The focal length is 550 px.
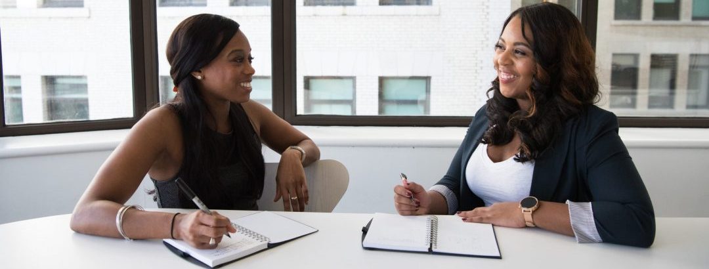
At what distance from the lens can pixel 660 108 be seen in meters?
3.40

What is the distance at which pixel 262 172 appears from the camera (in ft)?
6.51

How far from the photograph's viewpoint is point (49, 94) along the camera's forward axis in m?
3.03

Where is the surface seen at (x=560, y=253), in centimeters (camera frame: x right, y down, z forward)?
(48, 28, 129)

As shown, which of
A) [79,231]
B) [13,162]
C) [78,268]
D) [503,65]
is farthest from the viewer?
[13,162]

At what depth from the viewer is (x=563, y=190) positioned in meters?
1.62

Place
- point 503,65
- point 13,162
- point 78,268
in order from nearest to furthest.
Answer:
1. point 78,268
2. point 503,65
3. point 13,162

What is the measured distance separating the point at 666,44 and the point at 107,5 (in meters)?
3.29

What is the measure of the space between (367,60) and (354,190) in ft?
2.79

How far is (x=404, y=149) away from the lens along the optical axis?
295 centimetres

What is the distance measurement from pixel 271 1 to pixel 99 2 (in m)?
0.96

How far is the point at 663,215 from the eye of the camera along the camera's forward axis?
2947 mm

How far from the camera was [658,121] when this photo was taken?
3.36 m

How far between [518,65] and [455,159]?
1.40 feet

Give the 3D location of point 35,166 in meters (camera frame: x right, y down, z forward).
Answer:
(-1.50, 0.15, 2.61)

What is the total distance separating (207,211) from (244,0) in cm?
229

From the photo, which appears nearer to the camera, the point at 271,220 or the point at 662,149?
the point at 271,220

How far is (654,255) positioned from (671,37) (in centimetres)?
254

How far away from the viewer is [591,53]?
1.69 m

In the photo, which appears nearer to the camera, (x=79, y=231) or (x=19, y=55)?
(x=79, y=231)

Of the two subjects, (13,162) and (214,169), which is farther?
(13,162)

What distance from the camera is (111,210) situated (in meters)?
1.38

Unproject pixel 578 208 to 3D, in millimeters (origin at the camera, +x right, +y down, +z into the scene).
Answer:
(564, 186, 1398)
